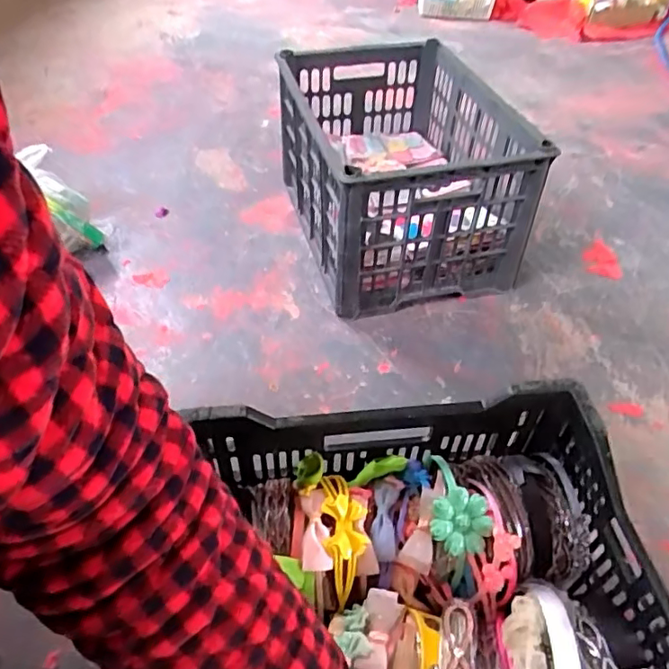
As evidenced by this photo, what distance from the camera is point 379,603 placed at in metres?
0.476

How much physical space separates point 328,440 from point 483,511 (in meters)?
0.162

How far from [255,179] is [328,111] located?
231mm

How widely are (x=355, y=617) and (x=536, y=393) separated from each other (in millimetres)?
265

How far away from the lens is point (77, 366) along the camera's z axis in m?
0.216

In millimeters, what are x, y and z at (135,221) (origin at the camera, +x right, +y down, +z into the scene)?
(-435, -247, 1213)

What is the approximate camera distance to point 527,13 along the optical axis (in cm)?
170.9

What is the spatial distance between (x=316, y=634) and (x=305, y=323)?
2.116 ft

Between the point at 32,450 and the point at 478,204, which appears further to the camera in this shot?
the point at 478,204

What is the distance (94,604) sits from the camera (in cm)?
28.4

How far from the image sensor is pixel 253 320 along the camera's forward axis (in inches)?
37.22

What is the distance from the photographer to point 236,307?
3.179ft

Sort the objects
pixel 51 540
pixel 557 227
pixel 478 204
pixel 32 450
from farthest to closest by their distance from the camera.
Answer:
pixel 557 227 > pixel 478 204 > pixel 51 540 > pixel 32 450

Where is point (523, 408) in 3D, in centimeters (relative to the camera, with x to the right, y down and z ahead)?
(19.0, 7.5, 55.8)

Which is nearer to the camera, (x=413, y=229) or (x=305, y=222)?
(x=413, y=229)

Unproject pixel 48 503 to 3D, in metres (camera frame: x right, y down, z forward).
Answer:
(-0.119, 0.070, 0.230)

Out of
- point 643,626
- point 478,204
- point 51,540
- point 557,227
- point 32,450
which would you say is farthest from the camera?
point 557,227

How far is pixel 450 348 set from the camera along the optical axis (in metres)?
0.930

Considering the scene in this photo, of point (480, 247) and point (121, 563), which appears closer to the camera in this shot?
point (121, 563)

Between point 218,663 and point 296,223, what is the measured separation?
3.084ft

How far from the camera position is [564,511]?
54.2 centimetres

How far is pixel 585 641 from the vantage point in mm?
462

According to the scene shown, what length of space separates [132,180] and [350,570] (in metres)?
1.200
